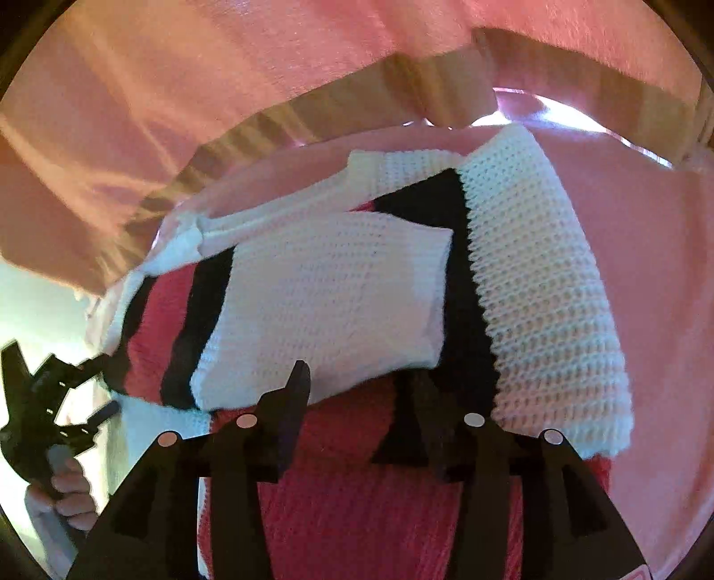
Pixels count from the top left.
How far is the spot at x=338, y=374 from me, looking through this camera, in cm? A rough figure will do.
About 13 cm.

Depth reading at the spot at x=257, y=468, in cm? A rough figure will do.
Roughly 6 cm.

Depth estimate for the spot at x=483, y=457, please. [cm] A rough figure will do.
The camera is 6 cm from the spot at x=483, y=457.

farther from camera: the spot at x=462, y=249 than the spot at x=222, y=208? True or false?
False

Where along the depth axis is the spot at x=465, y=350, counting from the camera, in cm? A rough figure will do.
Somewhere near 12 cm.

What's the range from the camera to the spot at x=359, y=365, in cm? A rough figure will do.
The camera is 12 cm from the spot at x=359, y=365.

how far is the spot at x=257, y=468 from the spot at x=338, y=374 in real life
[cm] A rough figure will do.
They're about 7 cm apart.

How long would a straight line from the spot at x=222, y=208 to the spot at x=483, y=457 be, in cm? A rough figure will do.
Close to 34 cm.

